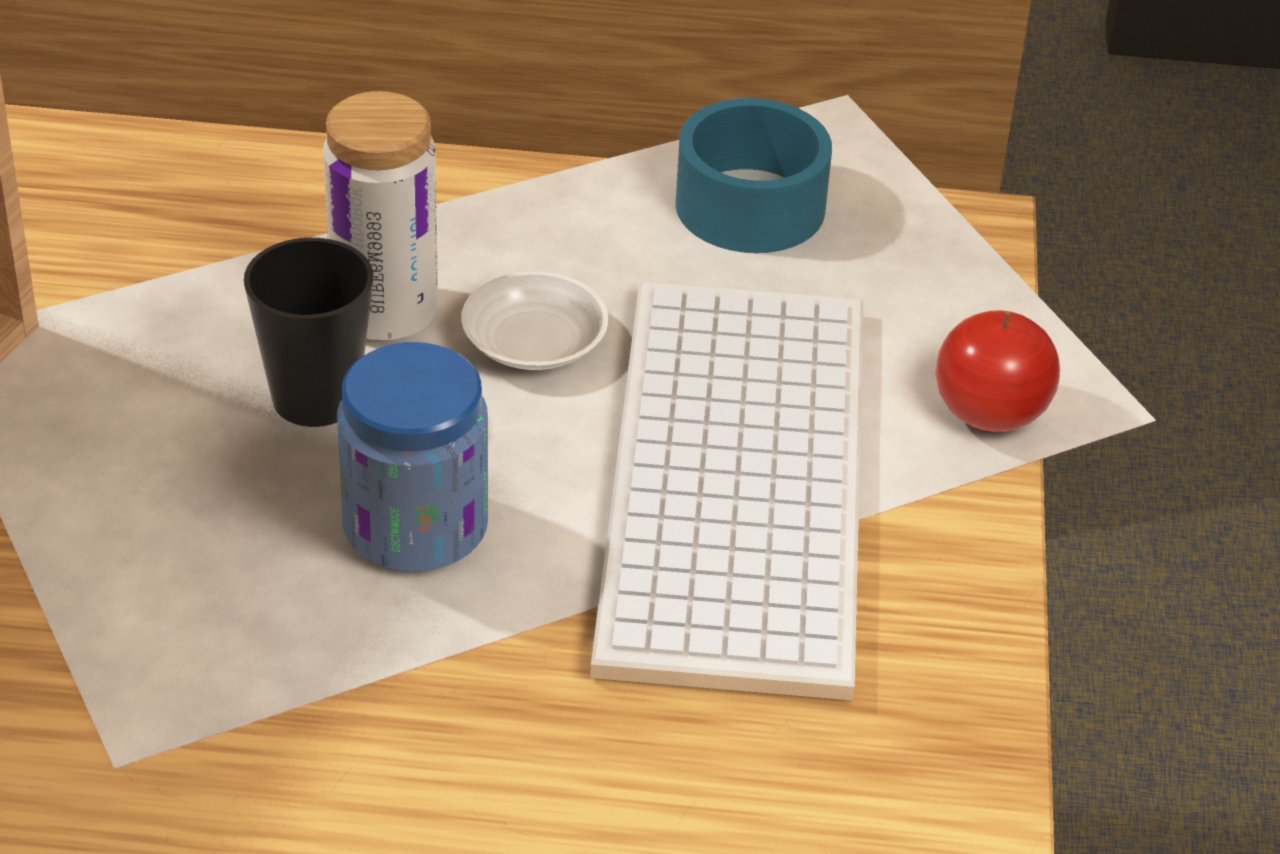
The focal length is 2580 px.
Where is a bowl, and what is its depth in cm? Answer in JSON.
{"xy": [534, 319], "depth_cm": 147.8}
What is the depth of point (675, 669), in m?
1.27
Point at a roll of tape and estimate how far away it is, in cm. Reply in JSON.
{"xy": [760, 148], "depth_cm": 158.8}
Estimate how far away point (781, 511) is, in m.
1.35
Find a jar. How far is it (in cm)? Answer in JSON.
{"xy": [386, 204], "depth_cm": 139.3}
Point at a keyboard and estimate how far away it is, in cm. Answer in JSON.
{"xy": [736, 495], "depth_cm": 136.2}
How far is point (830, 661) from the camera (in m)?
1.27
